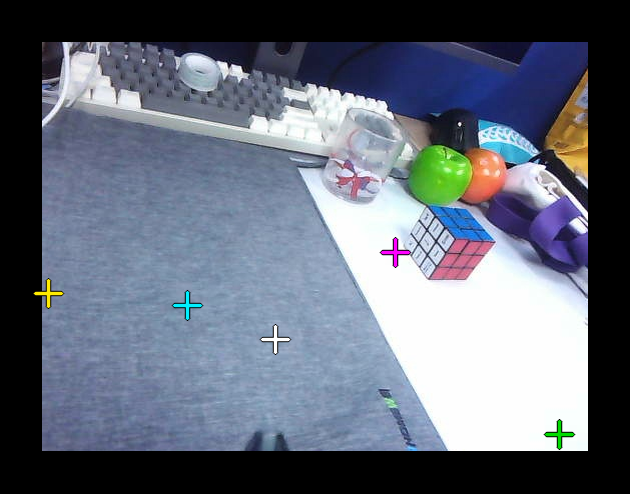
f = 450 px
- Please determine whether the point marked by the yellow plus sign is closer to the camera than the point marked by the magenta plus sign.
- Yes.
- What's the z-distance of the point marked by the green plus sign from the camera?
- About 370mm from the camera.
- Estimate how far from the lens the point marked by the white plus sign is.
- It's about 311mm away.
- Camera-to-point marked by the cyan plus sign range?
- Its depth is about 308mm.
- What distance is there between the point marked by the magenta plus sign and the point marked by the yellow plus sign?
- About 338mm, straight-line.
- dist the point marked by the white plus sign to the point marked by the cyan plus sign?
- Just about 64mm.
